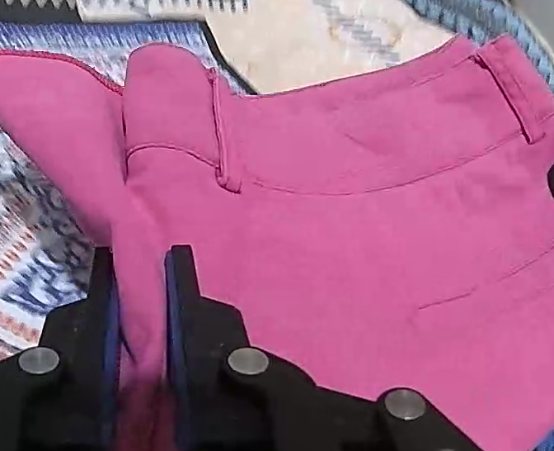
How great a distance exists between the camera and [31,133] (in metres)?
0.115

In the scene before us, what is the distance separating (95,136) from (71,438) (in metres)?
0.078

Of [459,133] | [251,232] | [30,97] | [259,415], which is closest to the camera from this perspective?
[259,415]

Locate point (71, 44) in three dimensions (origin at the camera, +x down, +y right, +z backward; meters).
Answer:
(-0.101, -0.113, -0.253)

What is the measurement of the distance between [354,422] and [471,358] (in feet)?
0.296

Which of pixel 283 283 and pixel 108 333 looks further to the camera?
pixel 283 283

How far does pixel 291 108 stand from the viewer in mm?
178

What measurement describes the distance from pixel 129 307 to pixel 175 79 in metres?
0.074

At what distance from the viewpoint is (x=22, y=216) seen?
181 mm

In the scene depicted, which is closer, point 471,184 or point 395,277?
point 395,277

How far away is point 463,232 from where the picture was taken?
173 millimetres

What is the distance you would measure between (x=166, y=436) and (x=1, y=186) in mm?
140

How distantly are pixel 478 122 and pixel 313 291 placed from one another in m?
0.115

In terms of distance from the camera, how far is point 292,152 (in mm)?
163

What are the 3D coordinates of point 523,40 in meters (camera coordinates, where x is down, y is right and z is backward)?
(-0.130, 0.203, -0.350)

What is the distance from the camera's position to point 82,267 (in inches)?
6.77

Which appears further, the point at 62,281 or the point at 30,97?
the point at 62,281

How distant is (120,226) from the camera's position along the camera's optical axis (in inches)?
4.38

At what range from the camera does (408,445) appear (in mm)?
67

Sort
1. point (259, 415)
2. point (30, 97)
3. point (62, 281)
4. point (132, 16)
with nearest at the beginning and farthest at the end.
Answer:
1. point (259, 415)
2. point (30, 97)
3. point (62, 281)
4. point (132, 16)

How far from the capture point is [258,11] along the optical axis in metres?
0.342

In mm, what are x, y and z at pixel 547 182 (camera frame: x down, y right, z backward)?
(-13, 120, -198)

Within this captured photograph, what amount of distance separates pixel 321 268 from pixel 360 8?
0.904 ft
